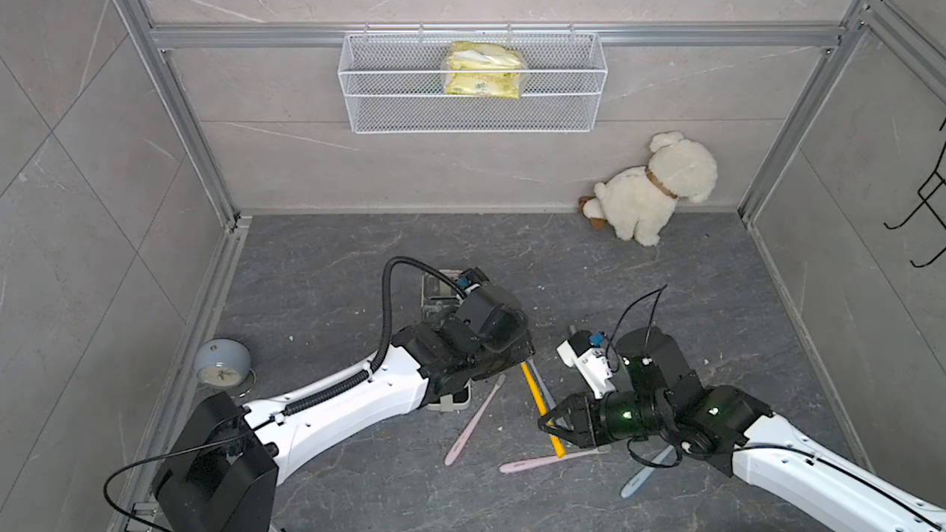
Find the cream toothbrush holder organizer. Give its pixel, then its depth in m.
(445, 295), 1.080 m
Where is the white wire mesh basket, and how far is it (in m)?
(563, 86), 0.907 m
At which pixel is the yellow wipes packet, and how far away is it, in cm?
(488, 69), 89.2 cm
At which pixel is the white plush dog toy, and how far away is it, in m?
(637, 203), 1.115 m
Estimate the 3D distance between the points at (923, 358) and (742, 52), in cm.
57.4
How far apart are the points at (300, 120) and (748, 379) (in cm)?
97.5
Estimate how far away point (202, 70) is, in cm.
100.3
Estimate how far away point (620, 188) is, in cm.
113.6
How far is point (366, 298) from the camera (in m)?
1.086
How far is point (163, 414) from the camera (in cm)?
98.8
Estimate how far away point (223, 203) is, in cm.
122.2
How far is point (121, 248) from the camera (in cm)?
92.1
